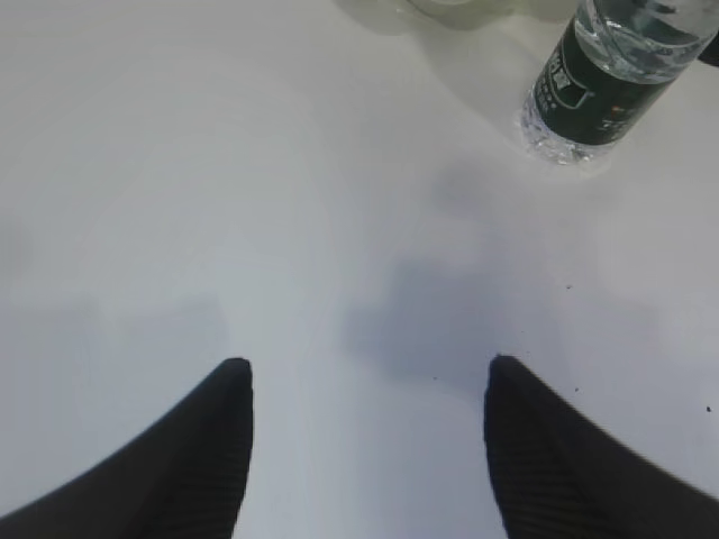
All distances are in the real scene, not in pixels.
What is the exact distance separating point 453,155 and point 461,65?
2.66 inches

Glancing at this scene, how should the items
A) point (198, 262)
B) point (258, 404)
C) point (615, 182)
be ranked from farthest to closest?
1. point (615, 182)
2. point (198, 262)
3. point (258, 404)

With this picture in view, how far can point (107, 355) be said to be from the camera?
0.932ft

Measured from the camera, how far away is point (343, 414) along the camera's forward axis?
0.282 m

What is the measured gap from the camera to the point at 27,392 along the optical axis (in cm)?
27.5

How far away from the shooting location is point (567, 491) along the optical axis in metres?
0.078

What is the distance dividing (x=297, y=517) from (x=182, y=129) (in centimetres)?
22.3

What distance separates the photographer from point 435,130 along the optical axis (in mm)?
344

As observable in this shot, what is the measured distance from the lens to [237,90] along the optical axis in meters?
0.344

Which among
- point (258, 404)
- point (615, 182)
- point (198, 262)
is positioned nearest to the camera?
point (258, 404)

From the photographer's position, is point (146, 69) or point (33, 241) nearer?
point (33, 241)

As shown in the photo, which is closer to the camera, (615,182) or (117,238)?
(117,238)

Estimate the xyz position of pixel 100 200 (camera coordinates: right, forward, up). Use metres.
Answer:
(-0.146, 0.313, 0.028)

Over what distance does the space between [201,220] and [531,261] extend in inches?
7.46

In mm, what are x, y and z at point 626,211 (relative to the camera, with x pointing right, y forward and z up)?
(159, 333, 24)

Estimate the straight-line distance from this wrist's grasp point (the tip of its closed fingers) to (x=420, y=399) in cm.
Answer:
17.5

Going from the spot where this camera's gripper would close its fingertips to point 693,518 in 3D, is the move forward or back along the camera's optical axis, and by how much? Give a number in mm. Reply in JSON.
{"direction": "back", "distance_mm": 56}

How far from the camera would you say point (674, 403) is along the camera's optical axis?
29.5cm

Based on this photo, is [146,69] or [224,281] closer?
[224,281]

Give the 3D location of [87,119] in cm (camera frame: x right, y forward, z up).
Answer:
(-16.1, 32.9, 7.8)

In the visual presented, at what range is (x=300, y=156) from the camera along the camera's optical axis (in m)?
0.331

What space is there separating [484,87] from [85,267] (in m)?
0.261

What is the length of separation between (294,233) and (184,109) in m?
0.105

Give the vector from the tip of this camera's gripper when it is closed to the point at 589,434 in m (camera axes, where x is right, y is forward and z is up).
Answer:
(0.033, -0.034, 0.003)

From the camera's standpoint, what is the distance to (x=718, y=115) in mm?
363

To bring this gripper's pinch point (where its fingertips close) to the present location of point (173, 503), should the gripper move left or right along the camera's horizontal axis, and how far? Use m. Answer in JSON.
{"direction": "left", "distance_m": 0.027}

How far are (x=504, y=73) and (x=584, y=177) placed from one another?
86 millimetres
